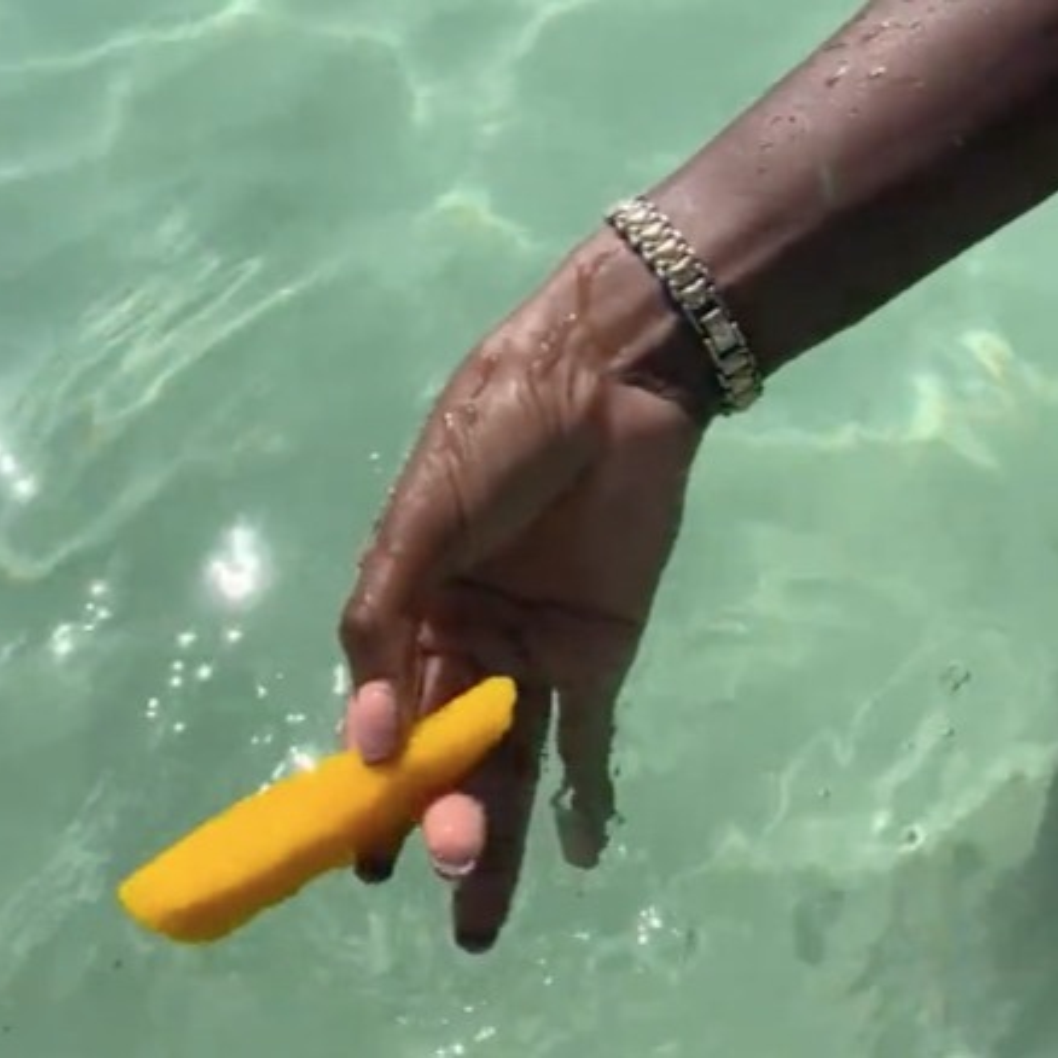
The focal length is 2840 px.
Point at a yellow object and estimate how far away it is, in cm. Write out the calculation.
Location: (312, 824)
Edges: (138, 921), (515, 704)
Apparent size = √((515 − 138)² + (921 − 704)²) = 435 px
True size ≈ 11.5 cm
Depth = focal length × true size ÷ apparent size = 2840 × 11.5 ÷ 435 = 75.1 cm
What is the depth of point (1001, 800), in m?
1.005
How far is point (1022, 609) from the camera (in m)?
1.058
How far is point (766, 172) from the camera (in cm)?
85.0
